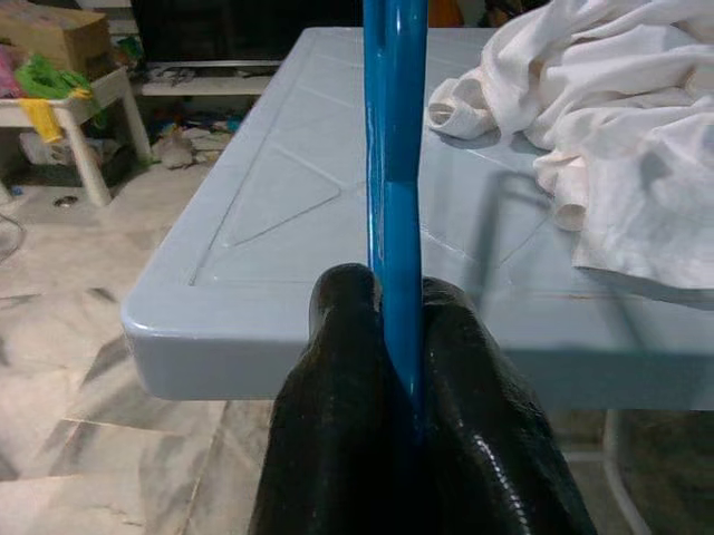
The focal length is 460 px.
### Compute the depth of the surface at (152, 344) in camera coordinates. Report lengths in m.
About 0.189 metres.

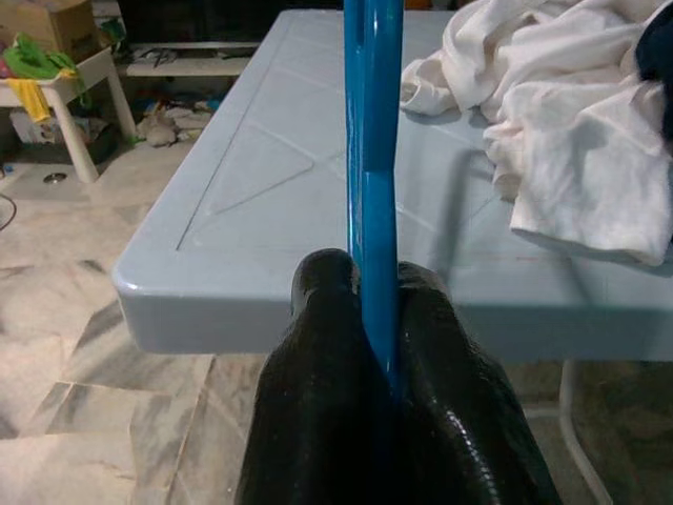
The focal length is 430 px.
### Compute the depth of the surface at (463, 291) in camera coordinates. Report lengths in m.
About 0.197 metres.

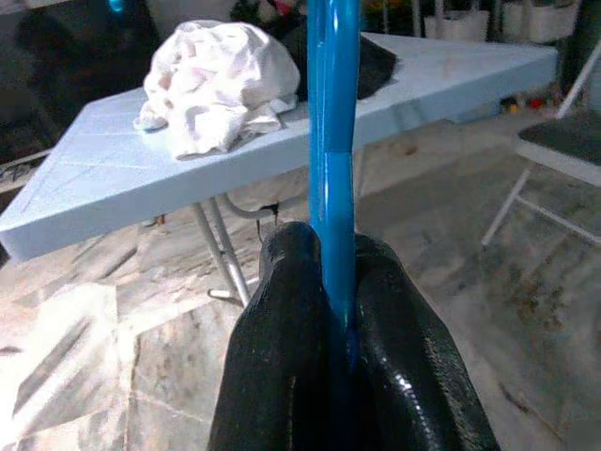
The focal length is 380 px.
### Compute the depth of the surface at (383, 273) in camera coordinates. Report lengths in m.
About 0.072 metres.

